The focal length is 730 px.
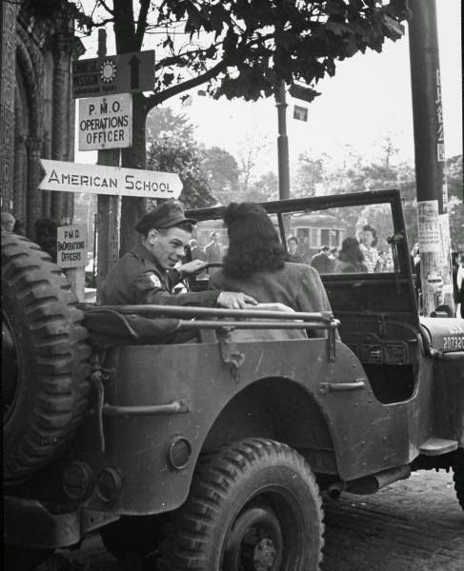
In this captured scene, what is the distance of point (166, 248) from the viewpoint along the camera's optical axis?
11.8 ft

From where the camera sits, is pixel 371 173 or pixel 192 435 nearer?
pixel 192 435

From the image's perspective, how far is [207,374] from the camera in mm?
2695

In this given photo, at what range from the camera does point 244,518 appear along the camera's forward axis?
2.86 metres

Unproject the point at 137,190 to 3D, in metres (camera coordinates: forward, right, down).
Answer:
(5.70, -0.74, -0.74)

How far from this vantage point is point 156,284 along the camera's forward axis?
132 inches

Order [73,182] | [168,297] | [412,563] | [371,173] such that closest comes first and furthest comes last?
1. [168,297]
2. [412,563]
3. [73,182]
4. [371,173]

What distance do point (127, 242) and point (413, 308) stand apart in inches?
131

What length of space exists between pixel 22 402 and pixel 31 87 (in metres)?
11.8

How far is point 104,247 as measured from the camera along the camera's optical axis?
5945 millimetres

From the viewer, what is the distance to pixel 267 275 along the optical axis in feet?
11.9

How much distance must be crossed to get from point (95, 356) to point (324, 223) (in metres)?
2.52

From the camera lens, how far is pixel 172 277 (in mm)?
4320

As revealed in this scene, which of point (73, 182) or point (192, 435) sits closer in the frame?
point (192, 435)

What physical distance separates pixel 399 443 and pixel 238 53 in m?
4.10

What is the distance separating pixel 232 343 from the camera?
2.78m

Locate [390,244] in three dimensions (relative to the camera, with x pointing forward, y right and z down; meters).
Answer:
(4.21, 0.91, -0.24)

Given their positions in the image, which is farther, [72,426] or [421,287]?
[421,287]

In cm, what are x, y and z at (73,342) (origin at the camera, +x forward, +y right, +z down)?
(245, -53, 19)

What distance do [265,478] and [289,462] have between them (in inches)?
6.4

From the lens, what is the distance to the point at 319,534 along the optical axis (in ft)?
10.3

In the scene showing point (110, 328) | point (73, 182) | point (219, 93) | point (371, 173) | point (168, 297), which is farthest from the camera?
point (371, 173)

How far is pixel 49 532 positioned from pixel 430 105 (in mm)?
6143
